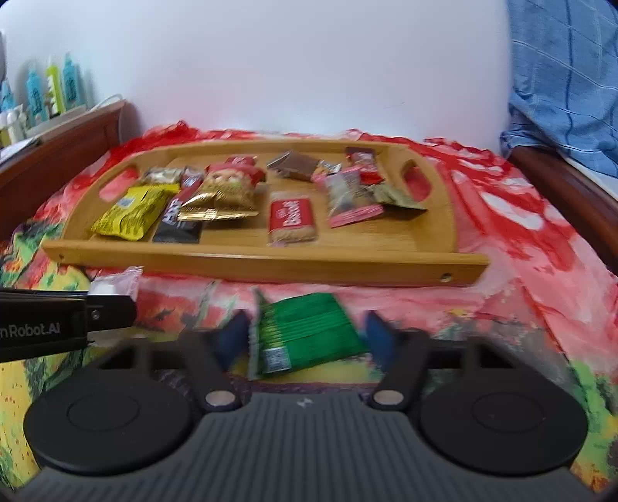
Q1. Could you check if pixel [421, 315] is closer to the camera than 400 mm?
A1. Yes

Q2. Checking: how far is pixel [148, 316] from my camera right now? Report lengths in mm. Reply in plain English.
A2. That's 172 mm.

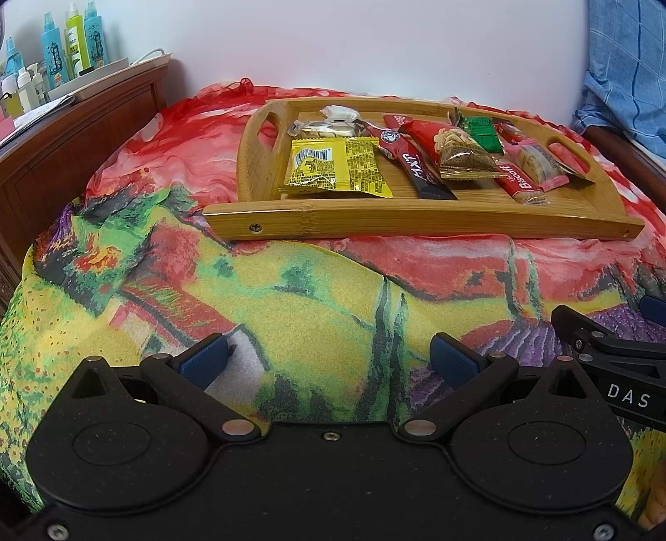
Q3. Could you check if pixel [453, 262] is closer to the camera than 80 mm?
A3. No

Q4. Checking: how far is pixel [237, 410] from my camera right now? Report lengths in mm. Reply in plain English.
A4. That's 127 mm.

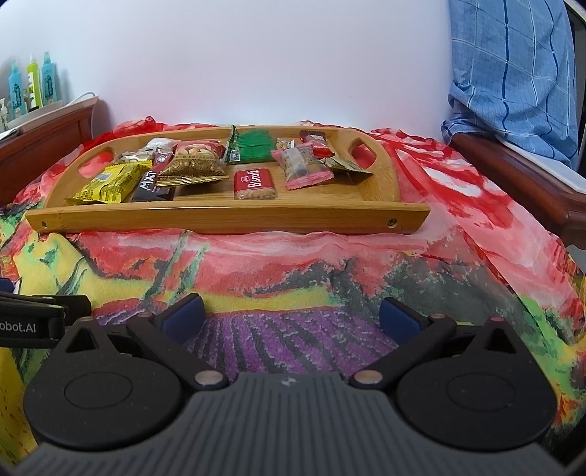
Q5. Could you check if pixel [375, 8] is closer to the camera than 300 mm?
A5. No

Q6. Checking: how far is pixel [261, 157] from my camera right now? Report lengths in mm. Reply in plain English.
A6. That's 301 mm.

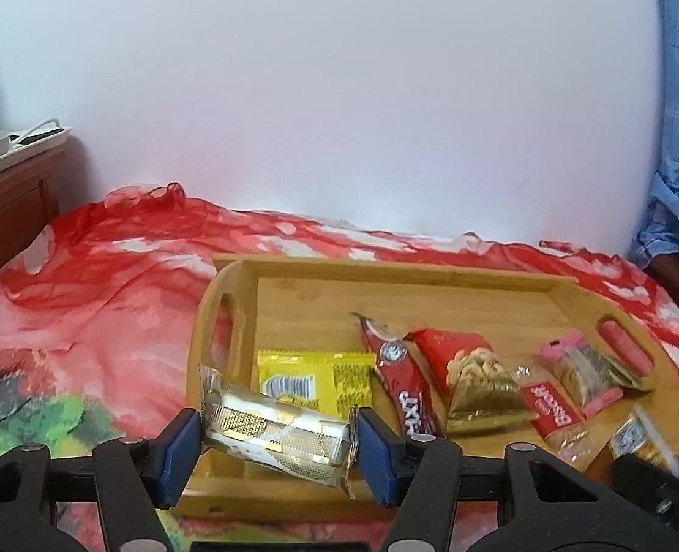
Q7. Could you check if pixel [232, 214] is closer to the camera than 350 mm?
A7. No

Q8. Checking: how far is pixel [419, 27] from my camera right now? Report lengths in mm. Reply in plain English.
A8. That's 570 mm.

